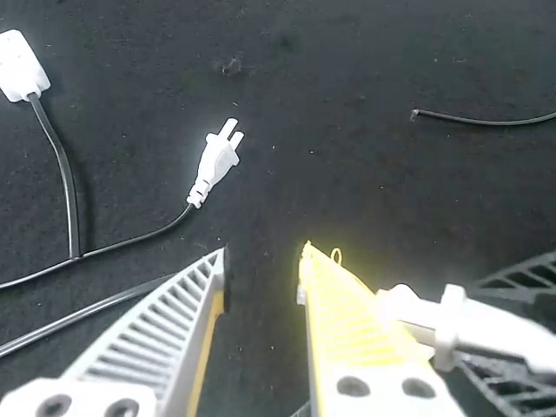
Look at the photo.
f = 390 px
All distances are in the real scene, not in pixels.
| Euclidean distance the spot at x=196, y=177 to the spot at x=247, y=400 | 0.12 m |
| Euclidean distance the spot at x=72, y=232 to the spot at x=49, y=341 | 0.06 m |
| Euclidean distance the spot at x=117, y=90 to the spot at x=509, y=20 | 0.31 m |
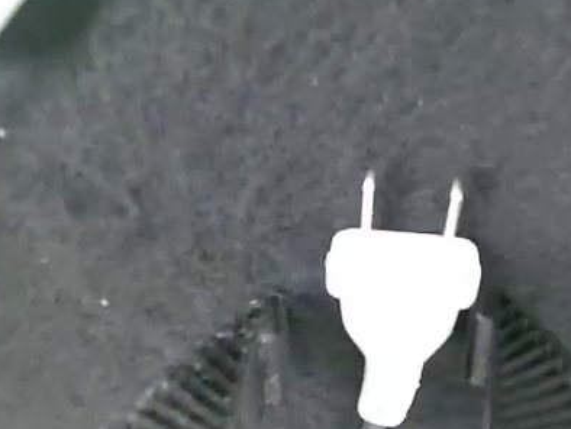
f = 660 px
| Euclidean distance the spot at x=177, y=303 to the spot at x=531, y=305 | 0.06 m |
| Euclidean distance the spot at x=10, y=251 to the spot at x=425, y=64 | 0.08 m |
| Euclidean distance the spot at x=392, y=50 to the spot at x=510, y=174 | 0.03 m |
